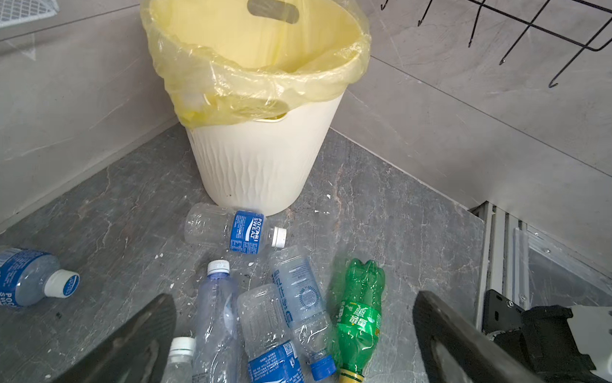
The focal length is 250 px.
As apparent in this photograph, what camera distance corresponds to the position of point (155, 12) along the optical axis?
0.26 m

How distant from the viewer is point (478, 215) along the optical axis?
627 millimetres

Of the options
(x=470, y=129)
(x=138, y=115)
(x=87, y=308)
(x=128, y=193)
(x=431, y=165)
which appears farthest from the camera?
(x=431, y=165)

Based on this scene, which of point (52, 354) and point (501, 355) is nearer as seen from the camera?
point (501, 355)

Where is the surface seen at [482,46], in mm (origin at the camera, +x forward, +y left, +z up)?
(433, -315, 243)

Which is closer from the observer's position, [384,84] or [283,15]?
[283,15]

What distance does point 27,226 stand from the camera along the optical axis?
0.38m

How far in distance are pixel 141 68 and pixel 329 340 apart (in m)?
0.55

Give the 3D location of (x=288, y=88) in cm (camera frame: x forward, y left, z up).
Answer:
(22.7, 1.7, 9.2)

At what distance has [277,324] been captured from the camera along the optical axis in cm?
34.2

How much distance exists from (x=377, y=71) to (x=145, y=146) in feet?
1.77

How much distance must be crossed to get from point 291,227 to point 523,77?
48.4 cm

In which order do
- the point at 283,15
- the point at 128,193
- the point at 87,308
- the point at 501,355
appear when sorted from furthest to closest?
the point at 128,193 → the point at 283,15 → the point at 87,308 → the point at 501,355

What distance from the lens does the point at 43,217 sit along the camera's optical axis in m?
0.39

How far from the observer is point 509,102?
0.47m

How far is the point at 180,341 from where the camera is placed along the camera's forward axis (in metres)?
0.33

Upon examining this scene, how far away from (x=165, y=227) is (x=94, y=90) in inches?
10.12

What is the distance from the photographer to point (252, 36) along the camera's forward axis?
0.42 m

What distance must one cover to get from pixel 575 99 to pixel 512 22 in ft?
0.53

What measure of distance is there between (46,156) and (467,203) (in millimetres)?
898

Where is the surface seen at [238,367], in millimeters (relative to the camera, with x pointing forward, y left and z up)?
(326, 87, -206)

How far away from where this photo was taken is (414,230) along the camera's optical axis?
0.53 metres

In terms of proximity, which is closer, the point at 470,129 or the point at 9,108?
the point at 9,108
